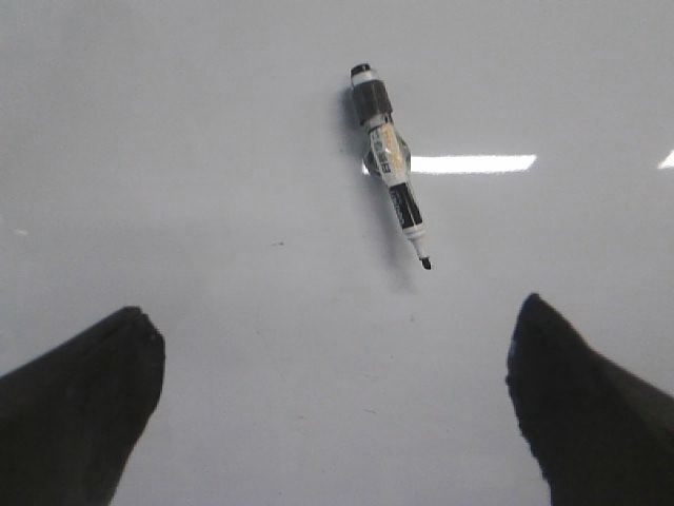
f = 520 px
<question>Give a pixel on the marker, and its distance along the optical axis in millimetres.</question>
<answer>(391, 179), 326 mm</answer>
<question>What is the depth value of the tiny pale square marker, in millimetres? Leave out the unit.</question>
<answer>no tiny pale square marker visible</answer>
